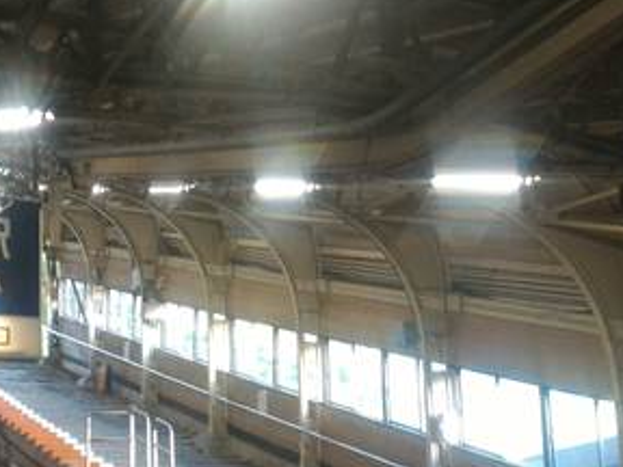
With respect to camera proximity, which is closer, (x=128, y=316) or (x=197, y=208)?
(x=197, y=208)

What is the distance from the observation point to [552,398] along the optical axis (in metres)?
13.7

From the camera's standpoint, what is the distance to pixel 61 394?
2247cm

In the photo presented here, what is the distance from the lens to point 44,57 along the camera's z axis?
7.75 m

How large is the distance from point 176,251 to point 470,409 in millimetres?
8286

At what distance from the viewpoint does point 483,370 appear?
14.4 m

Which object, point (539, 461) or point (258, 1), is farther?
point (539, 461)

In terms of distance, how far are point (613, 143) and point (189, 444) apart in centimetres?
1236

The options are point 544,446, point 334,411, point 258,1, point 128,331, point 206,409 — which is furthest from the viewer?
point 128,331

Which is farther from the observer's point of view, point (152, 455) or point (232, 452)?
point (232, 452)

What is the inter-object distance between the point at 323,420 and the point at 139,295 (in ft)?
21.3

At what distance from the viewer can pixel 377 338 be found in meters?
16.1

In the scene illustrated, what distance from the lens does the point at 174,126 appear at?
906cm

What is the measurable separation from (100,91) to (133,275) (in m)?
15.5

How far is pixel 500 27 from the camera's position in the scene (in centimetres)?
691

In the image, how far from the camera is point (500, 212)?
12.4 metres

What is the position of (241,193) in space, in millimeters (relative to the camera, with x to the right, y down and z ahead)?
(-959, -530, 15336)

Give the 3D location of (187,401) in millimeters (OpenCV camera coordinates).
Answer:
(-2346, 3163, 20832)

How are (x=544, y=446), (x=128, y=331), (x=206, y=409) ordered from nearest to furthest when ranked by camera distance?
(x=544, y=446) < (x=206, y=409) < (x=128, y=331)

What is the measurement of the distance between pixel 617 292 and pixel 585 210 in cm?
106

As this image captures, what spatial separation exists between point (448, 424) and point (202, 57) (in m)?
7.65

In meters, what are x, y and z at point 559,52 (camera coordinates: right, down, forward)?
(1.45, -1.04, 6.69)

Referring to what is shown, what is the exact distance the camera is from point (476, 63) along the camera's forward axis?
7270mm
